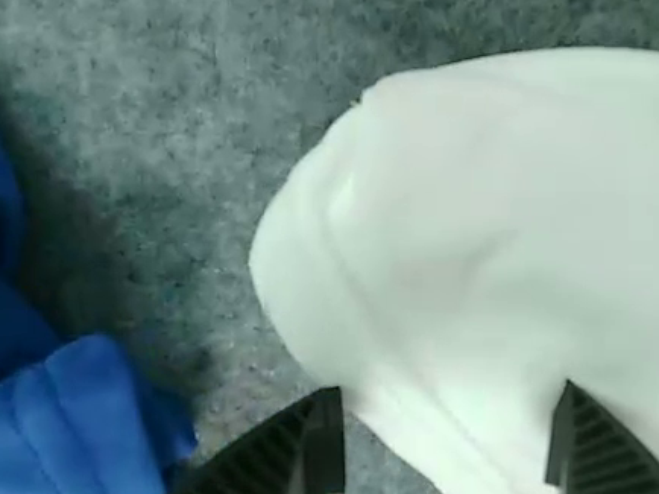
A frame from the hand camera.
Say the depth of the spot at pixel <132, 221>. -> 153 millimetres
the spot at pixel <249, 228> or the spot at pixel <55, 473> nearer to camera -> the spot at pixel <55, 473>
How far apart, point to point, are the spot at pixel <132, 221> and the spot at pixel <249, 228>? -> 25 millimetres
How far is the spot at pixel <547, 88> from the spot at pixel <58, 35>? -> 95 millimetres
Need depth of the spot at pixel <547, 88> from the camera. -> 127 millimetres
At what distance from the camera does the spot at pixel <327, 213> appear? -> 136 millimetres
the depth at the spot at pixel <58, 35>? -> 142 millimetres
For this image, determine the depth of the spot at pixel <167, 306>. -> 158 millimetres
